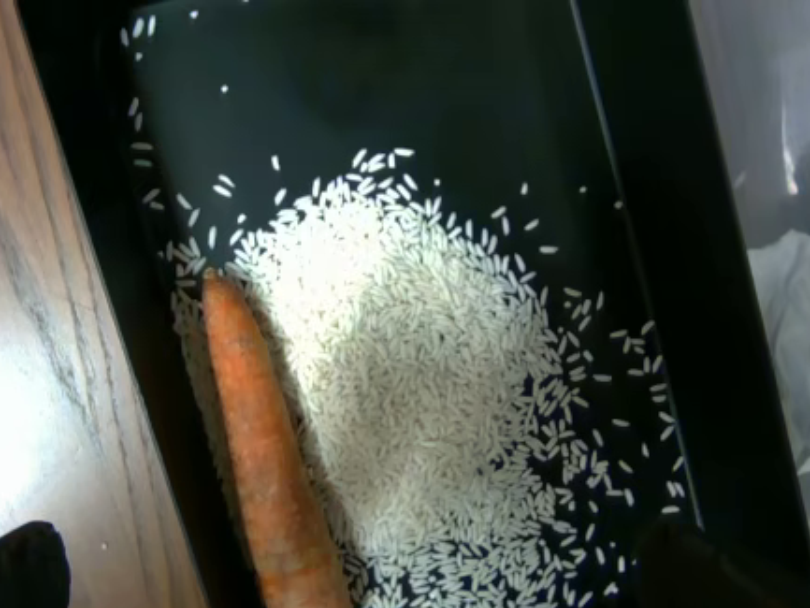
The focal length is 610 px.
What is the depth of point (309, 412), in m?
0.21
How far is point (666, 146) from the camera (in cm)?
19.6
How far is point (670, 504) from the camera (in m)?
0.23
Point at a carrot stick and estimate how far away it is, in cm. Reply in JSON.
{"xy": [294, 552], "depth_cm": 18.8}
